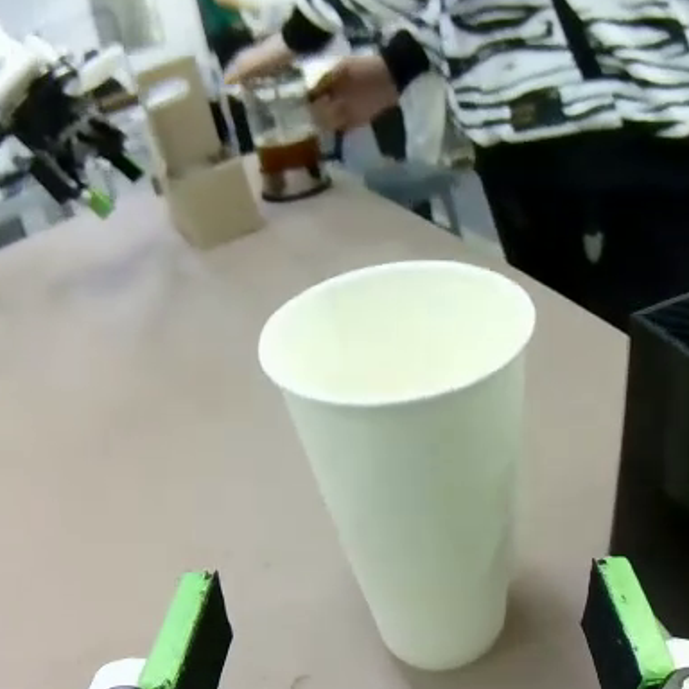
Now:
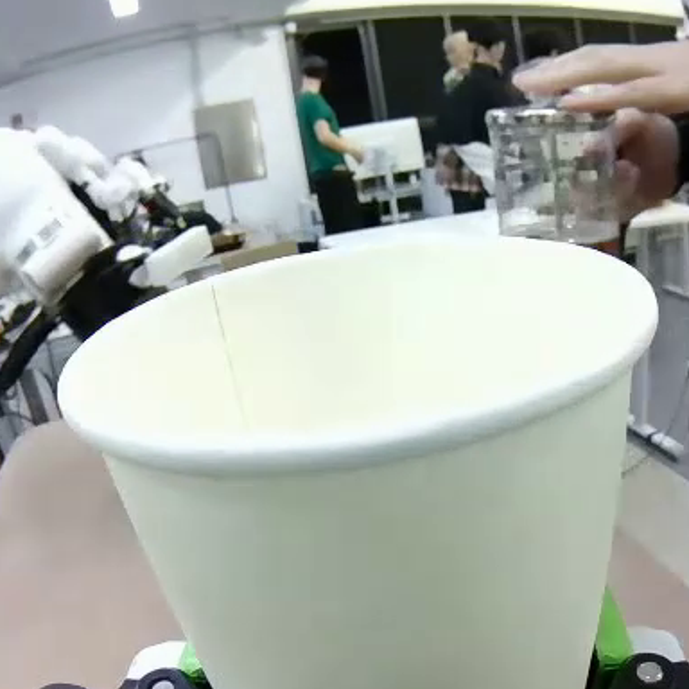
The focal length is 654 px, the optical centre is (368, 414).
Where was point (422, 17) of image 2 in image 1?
out of view
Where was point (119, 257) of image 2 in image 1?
[56, 74]
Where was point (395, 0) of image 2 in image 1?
out of view
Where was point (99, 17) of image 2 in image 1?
out of view
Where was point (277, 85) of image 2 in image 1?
out of view
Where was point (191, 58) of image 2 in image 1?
out of view
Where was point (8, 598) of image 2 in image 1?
out of view
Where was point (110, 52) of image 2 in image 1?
out of view
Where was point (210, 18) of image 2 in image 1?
out of view
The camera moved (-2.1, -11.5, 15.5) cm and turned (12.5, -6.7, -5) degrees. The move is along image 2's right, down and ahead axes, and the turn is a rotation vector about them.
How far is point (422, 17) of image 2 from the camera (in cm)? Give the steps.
Match in image 1: out of view, so can't triangulate
Depth by eye ≈ 583.7 cm
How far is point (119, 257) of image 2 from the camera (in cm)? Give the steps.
Match in image 1: (56, 74)
Lens distortion: too large to triangulate
Depth by eye ≈ 50.7 cm
